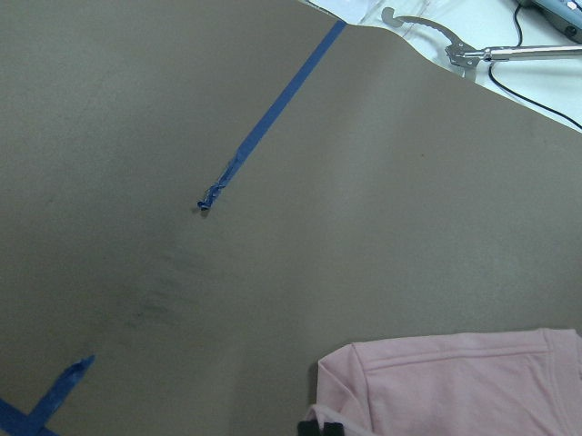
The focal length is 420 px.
Looking through the camera, the point at (400,204) is about 0.30 m away.
Straight-line distance, the point at (484,134) to the point at (348,185): 0.14 m.
The picture puts the point at (447,141) at a depth of 0.34 m.
